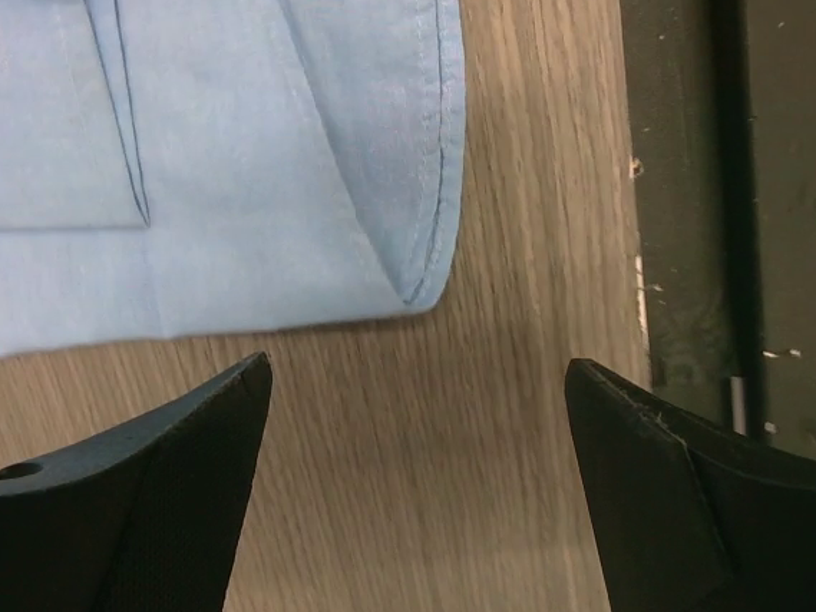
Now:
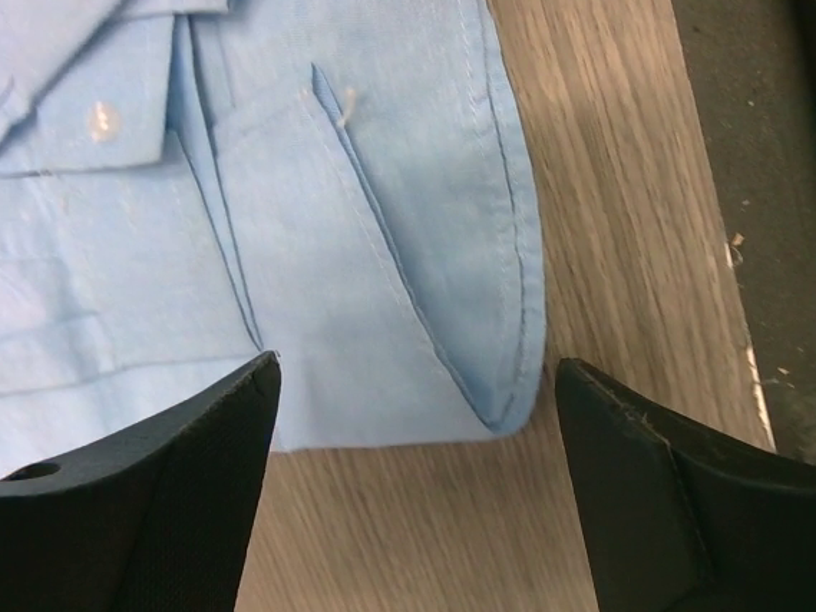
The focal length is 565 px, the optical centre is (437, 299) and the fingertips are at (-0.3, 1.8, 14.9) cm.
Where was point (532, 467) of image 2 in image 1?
[429, 364]
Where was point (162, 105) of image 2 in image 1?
out of view
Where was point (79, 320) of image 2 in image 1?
out of view
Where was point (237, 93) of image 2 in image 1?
out of view
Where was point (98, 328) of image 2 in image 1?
out of view
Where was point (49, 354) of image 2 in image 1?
out of view
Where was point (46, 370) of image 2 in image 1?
out of view
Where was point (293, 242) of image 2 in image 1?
[203, 97]
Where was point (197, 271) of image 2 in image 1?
[78, 121]
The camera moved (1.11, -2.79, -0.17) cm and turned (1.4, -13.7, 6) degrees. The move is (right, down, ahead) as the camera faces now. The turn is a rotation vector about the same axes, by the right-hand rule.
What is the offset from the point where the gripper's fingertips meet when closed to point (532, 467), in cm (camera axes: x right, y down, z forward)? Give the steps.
Same point in image 1: (429, 364)
Lens distortion: small
Without the rotation = (429, 364) rotated by (-1.4, 13.7, -6) degrees = (574, 373)
Disparity in y = 373 - 467 = -94 px
Pixels from centre = 373 - 299 = 74 px
Depth = (focal length · move down - pixels from centre · move ahead) / disparity = (565 · (-2.79) - 74 · (-0.17)) / (-94) = (-1576.35 - (-12.58)) / (-94) = -1563.77 / (-94) = 16.6 cm
Right of the camera = (x - centre x) · depth / focal length = (532 - 437) · 16.6 / 565 = 2.8 cm
Down from the camera = (y - centre y) · depth / focal length = (467 - 299) · 16.6 / 565 = 4.9 cm
Offset = (right, down, depth) - fingertips = (2.8, 4.9, 16.6) - (-0.3, 1.8, 14.9) = (3.1, 3.1, 1.7) cm
Between the fingers? no
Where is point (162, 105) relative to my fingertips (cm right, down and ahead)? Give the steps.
Same point in image 1: out of view, so can't triangulate
Depth ≈ 15.9 cm
Right of the camera = (x - centre x) · depth / focal length = (162 - 437) · 15.9 / 565 = -7.7 cm
Down from the camera = (y - centre y) · depth / focal length = (105 - 299) · 15.9 / 565 = -5.5 cm
Offset = (right, down, depth) - fingertips = (-7.7, -5.5, 15.9) - (-0.3, 1.8, 14.9) = (-7.4, -7.3, 1.0) cm
Between the fingers? no
